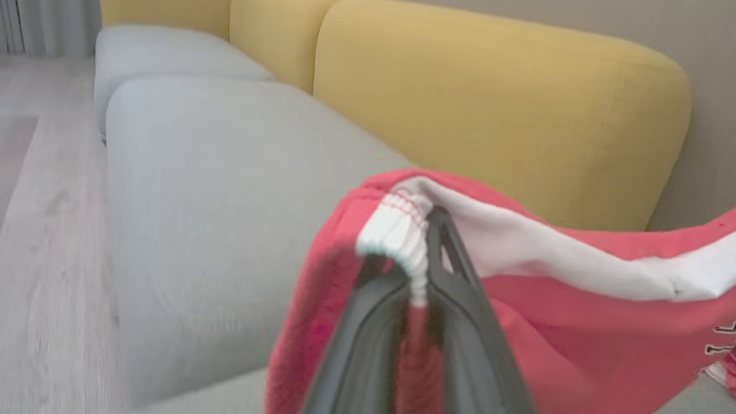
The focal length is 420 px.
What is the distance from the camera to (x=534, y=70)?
2.321 ft

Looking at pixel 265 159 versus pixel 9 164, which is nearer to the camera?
pixel 265 159

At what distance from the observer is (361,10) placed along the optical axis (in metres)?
1.25

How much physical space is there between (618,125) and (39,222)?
1371mm

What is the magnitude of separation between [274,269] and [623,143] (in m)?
0.56

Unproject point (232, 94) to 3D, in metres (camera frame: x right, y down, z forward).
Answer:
(-0.362, -0.304, 1.160)

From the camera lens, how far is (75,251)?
1070mm

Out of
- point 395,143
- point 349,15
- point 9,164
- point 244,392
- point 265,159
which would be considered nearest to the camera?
point 244,392

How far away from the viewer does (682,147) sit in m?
0.77

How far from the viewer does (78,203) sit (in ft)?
4.13

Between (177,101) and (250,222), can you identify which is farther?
(177,101)

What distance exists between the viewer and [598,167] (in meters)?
0.64

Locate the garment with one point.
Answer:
(619,322)

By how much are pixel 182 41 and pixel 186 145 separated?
125.9 cm

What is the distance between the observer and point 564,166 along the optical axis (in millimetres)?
669

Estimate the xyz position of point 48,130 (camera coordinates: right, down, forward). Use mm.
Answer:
(-1240, -301, 1717)

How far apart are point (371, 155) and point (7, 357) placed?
29.21 inches

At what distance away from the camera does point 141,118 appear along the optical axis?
962 millimetres
